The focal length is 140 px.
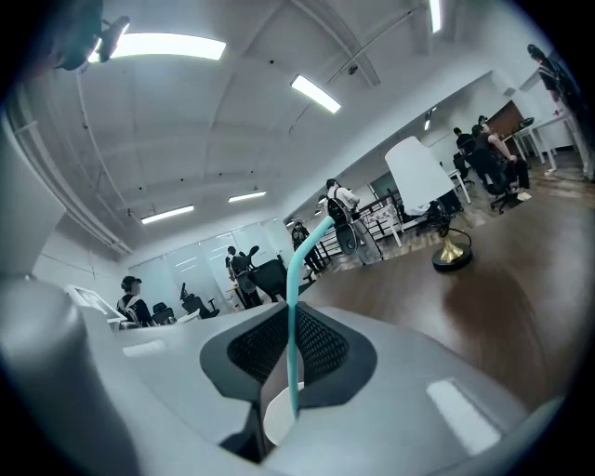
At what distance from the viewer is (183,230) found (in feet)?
11.769

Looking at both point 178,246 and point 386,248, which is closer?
point 386,248

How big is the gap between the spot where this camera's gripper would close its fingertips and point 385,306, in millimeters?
359

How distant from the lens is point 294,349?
0.322 feet

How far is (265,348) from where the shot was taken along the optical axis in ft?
0.243

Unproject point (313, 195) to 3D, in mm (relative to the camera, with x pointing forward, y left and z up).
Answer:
(4412, -548, 1292)

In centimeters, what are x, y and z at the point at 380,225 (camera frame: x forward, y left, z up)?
(318.9, -208.4, 25.7)

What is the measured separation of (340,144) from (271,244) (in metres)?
3.776

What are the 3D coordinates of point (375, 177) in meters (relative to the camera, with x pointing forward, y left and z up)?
(3.661, -2.308, 1.730)

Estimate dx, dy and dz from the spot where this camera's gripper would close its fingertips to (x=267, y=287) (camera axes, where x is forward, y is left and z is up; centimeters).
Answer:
(135.7, 31.3, -51.3)

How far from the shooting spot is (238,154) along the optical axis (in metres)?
3.209

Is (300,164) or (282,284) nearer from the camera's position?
(282,284)

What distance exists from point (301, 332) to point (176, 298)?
448.1 centimetres

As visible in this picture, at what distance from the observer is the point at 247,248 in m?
4.519

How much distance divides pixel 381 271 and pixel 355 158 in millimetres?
3469

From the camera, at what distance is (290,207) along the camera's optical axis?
16.777 feet

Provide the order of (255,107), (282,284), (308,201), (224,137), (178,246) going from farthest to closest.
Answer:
(308,201) → (178,246) → (224,137) → (255,107) → (282,284)

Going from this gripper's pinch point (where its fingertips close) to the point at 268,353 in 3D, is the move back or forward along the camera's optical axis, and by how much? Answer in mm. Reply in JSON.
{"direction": "back", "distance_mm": 31}

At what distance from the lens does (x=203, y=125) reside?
199.7 cm

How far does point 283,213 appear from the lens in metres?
5.498

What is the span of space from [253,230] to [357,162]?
3876 millimetres

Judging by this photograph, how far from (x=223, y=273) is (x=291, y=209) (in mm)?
3144

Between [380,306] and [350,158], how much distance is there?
3723mm

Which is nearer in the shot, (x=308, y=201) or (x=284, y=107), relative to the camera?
(x=284, y=107)

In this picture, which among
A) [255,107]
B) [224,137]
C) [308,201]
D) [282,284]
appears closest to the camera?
[282,284]

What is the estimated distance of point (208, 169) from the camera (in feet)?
10.225

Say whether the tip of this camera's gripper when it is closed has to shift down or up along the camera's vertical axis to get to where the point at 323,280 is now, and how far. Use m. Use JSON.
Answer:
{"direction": "down", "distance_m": 0.209}
